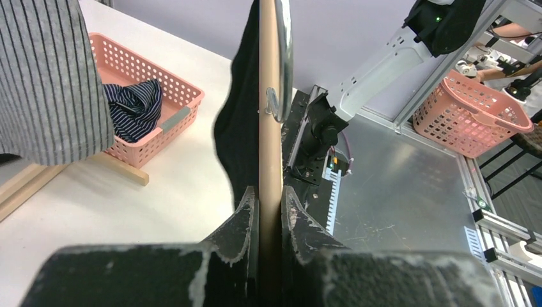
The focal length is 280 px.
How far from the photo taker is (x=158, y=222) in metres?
0.459

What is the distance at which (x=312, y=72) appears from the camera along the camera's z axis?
2.878ft

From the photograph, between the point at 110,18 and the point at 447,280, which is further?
the point at 110,18

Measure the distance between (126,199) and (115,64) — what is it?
350 millimetres

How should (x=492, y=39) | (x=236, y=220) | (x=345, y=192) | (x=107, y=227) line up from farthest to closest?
(x=492, y=39) > (x=345, y=192) > (x=107, y=227) > (x=236, y=220)

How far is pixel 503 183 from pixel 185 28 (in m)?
2.435

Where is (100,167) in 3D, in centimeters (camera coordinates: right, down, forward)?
(-31.3, 2.3, 48.9)

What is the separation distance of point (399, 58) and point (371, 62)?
0.172 feet

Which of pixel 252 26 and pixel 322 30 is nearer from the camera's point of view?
pixel 252 26

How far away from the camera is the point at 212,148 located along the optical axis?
0.597 m

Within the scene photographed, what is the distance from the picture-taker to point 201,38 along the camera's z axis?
89.6 cm

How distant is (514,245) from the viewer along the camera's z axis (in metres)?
0.664

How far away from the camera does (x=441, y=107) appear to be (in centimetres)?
81.0

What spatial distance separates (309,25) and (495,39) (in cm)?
53.2

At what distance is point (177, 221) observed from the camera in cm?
46.9

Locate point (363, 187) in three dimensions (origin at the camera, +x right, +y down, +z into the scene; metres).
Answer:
(0.212, 0.079, 0.665)

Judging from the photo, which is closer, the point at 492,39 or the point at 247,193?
the point at 247,193

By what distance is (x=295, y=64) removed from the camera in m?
0.873

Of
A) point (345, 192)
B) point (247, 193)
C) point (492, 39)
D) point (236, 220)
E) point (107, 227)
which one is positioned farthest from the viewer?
point (492, 39)

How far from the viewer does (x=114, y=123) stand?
0.522 meters

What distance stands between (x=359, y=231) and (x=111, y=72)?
0.667 meters

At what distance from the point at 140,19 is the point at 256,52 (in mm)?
946

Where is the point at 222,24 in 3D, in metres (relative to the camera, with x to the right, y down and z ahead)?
(-0.162, -0.399, 0.848)
